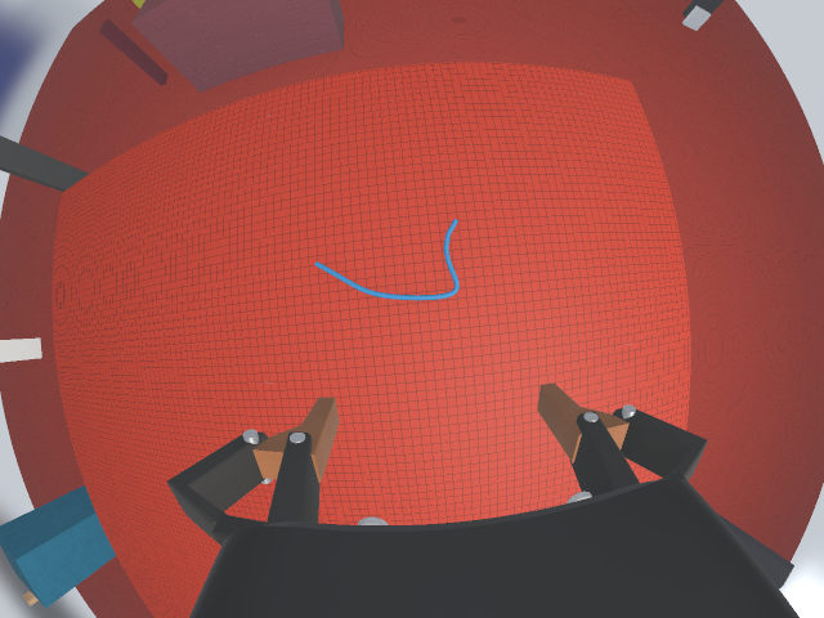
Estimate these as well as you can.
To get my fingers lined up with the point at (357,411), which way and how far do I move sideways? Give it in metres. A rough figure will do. 0.06 metres to the left
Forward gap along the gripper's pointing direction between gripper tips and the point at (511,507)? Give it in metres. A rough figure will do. 0.13 metres
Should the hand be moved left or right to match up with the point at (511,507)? Right
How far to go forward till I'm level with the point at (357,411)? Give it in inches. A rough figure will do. 7 inches
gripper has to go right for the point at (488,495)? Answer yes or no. Yes
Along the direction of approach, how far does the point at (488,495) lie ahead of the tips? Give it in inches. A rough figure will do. 5 inches
